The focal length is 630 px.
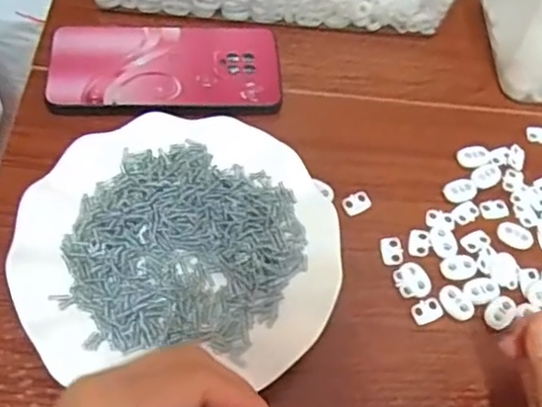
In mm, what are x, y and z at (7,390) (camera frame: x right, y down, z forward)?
(-143, 102, 338)

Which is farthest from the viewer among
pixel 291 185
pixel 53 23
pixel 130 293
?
pixel 53 23

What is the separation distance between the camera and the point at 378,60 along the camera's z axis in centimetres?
49.6

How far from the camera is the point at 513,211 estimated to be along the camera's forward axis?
427 millimetres

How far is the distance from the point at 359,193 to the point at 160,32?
0.633ft

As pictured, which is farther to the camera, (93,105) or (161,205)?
(93,105)

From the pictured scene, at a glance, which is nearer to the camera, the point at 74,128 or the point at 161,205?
the point at 161,205

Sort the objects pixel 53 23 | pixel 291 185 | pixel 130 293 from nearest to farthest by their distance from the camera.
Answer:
pixel 130 293 < pixel 291 185 < pixel 53 23

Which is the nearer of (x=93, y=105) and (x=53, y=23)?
(x=93, y=105)

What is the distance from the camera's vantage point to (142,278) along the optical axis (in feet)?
1.20

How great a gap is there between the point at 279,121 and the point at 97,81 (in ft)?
0.43

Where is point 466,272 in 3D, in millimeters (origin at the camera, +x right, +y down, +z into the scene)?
(121, 43, 396)

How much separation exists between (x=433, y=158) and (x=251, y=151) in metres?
0.13

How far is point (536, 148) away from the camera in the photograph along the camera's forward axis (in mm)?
458

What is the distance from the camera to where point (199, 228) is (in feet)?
1.26

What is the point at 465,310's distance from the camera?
15.02 inches

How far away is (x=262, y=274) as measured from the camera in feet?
1.22

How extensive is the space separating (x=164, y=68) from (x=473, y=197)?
233 millimetres

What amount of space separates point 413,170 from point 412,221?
0.136ft

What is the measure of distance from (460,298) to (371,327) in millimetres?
57

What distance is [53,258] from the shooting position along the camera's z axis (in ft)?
1.19

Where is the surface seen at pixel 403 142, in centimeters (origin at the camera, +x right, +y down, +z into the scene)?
(9.4, -4.3, 45.1)

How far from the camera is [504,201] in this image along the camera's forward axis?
1.417 ft
